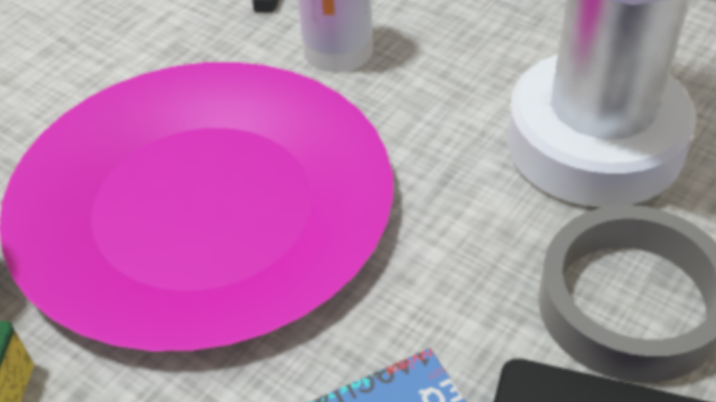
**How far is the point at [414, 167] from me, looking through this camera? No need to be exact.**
Roughly 550 mm

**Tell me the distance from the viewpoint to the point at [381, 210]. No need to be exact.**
Roughly 506 mm

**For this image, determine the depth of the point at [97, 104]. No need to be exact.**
Roughly 575 mm

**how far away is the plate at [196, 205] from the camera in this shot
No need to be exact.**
Roughly 531 mm

